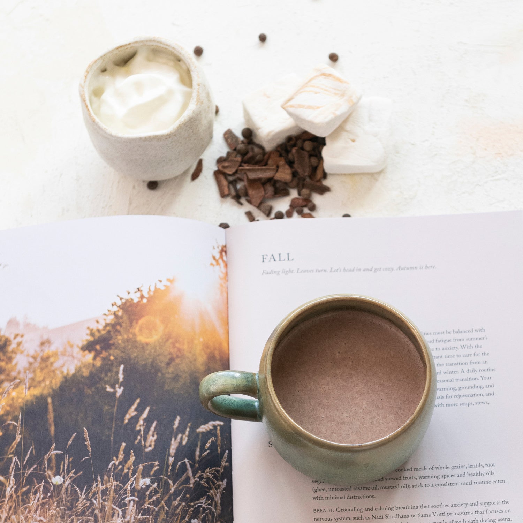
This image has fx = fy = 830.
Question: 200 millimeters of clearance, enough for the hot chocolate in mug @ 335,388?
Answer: yes

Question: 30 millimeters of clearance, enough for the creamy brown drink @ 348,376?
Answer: no

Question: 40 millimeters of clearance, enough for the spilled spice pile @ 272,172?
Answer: no

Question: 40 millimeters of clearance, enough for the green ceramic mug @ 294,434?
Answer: no

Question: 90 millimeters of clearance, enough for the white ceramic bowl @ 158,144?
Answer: yes

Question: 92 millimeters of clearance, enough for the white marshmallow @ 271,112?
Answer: yes

